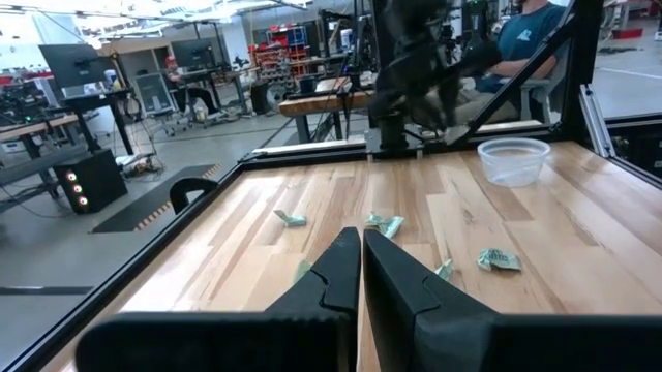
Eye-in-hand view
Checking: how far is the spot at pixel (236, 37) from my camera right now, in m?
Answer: 4.53 m
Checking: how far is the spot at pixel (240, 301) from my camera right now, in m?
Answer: 0.39 m
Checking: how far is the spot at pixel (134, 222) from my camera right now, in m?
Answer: 2.46 m
